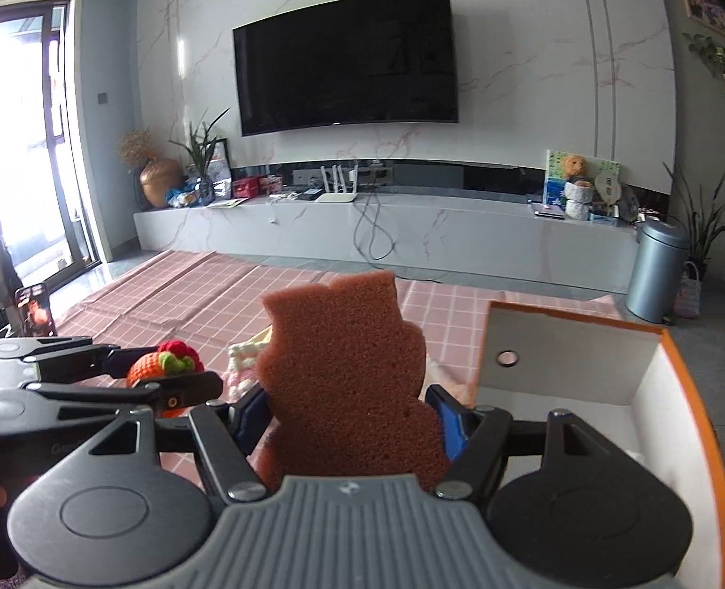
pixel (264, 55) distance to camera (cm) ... 156.1
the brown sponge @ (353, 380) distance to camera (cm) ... 12.0
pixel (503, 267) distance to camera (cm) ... 153.5
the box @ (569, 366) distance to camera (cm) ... 33.6
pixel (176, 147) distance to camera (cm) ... 210.7
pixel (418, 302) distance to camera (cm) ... 58.4
